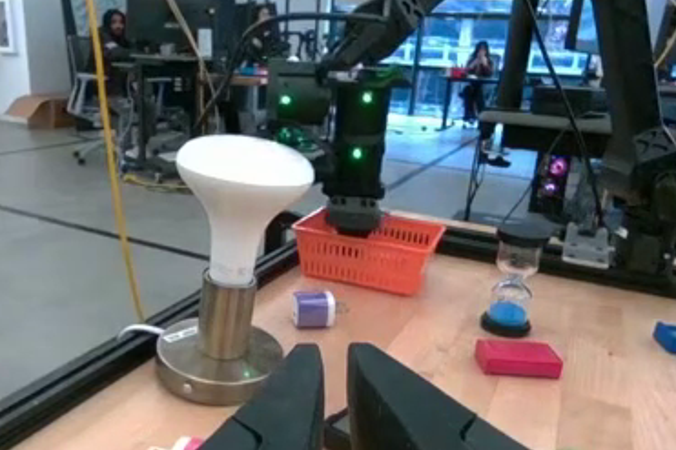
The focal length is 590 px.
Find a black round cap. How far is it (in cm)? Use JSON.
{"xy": [523, 234], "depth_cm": 52.3}
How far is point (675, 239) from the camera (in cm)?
66.2
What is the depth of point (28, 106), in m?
5.647
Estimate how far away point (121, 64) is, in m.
4.114
